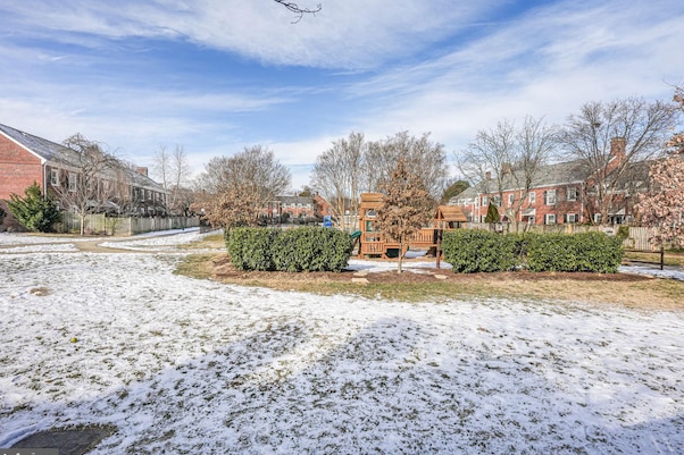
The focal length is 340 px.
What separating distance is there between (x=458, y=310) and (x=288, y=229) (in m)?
6.00

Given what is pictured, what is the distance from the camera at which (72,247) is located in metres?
17.7

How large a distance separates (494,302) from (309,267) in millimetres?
5415

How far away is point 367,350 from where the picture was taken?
4.90m

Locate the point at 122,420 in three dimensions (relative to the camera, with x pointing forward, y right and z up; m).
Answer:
(3.19, -2.05, -1.80)

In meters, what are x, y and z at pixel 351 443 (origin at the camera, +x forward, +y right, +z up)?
(2.88, 0.08, -1.83)

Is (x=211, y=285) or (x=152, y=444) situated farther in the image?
(x=211, y=285)

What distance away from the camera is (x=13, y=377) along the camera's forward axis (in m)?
3.93

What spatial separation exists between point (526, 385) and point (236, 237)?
930 cm

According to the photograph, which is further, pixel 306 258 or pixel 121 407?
pixel 306 258

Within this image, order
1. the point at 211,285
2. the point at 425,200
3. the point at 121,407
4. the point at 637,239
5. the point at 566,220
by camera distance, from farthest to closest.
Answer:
the point at 566,220, the point at 637,239, the point at 425,200, the point at 211,285, the point at 121,407

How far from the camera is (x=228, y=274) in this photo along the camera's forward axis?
10.8 m

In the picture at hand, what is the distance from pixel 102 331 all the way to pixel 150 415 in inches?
118

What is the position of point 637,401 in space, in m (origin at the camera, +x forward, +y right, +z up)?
(3.60, 3.13, -1.84)

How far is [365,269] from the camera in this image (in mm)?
12188

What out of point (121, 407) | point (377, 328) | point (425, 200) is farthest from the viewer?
point (425, 200)

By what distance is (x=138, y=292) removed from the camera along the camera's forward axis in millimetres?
8246

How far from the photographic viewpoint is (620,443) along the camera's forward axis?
293cm

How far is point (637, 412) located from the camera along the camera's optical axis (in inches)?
134

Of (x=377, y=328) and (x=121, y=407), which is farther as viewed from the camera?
(x=377, y=328)

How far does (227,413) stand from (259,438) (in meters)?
0.53

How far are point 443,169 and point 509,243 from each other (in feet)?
101

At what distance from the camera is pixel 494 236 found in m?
11.1
